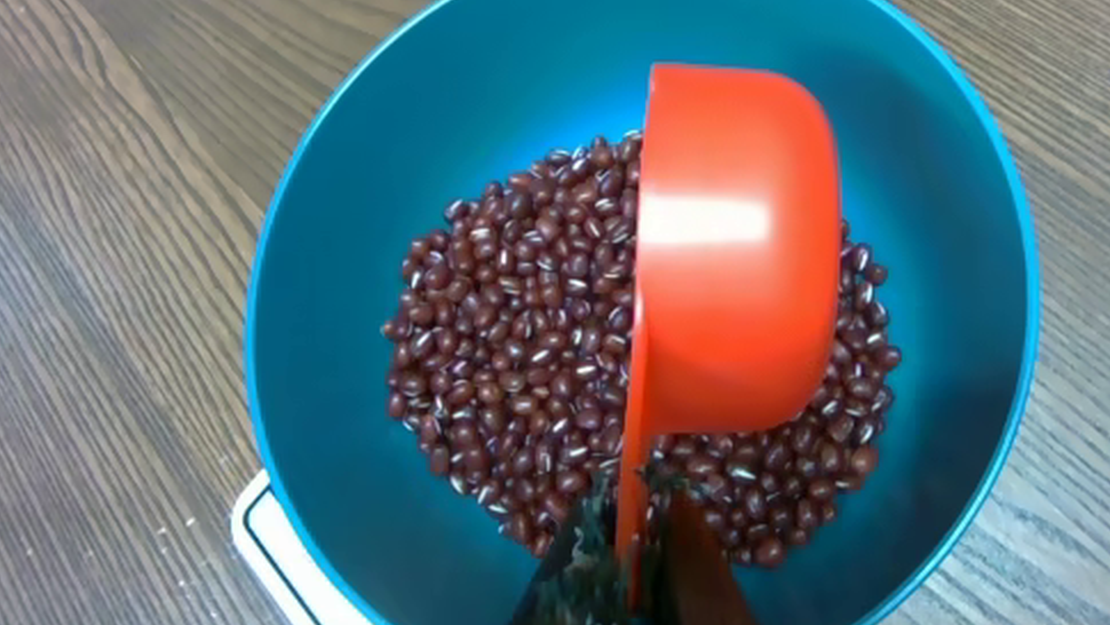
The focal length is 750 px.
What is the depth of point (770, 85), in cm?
11.5
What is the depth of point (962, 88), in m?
0.152
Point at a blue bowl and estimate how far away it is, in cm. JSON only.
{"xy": [509, 76], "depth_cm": 20.6}
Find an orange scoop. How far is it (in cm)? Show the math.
Position in the image: (738, 179)
Edge pixels: (638, 308), (832, 321)
Size in pixels = √((832 - 638)² + (321 - 308)²) = 194 px
Physical size ≈ 2.8 cm
Distance from the camera = focal length · physical size / size in pixels = 750 · 2.8 / 194 = 10.8 cm
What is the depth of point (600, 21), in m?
0.200
